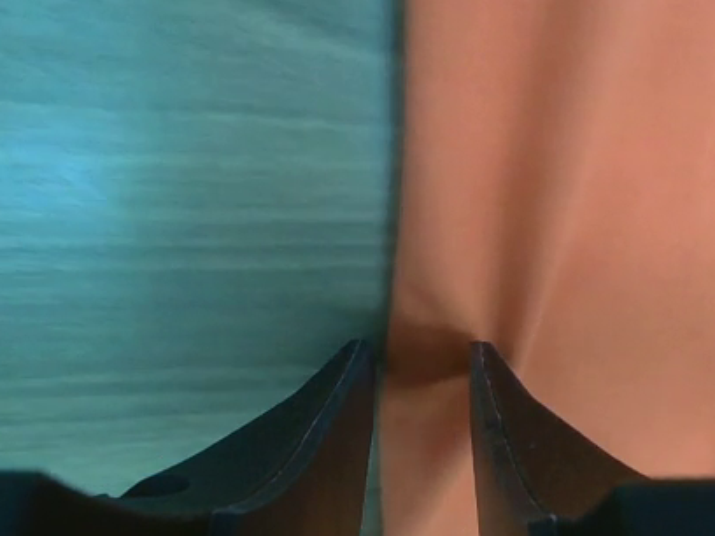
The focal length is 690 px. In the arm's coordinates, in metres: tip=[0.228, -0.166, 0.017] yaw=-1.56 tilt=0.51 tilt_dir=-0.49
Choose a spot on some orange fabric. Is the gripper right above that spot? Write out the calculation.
Orange fabric: at (707, 135)
Going straight down, the gripper lands at: (413, 347)
Gap right in the image ≈ 0.069 m
Gap up in the image ≈ 0.042 m
Image right, in the arm's axes = (cos(yaw), sin(yaw)) = (cos(-1.56), sin(-1.56)) = (0.011, -1.000)
Image up, in the arm's axes = (-sin(yaw), cos(yaw)) = (1.000, 0.011)
Move = gap right × image right + gap up × image up = 0.069 × (0.011, -1.000) + 0.042 × (1.000, 0.011) = (0.043, -0.069) m
Target = tip + move = (0.228, -0.166) + (0.043, -0.069) = (0.271, -0.235) m
Distance to move = √(0.043² + (-0.069)²) = 0.081 m
Lined up (within 0.02 m)? 0.081 ≥ 0.02, so no
